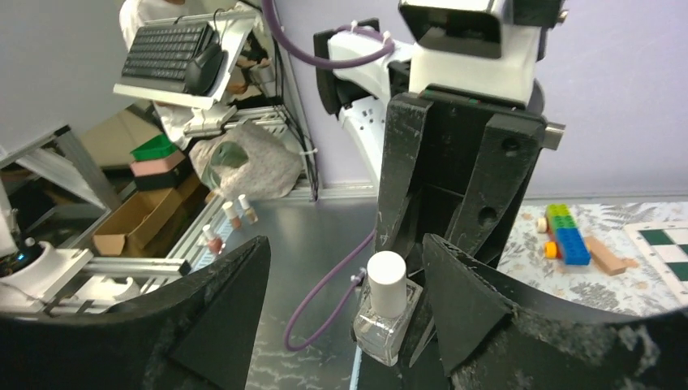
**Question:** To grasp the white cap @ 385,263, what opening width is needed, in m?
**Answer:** about 0.014 metres

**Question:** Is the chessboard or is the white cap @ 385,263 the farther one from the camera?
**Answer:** the chessboard

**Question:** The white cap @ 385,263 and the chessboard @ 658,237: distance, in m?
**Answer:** about 0.664 metres

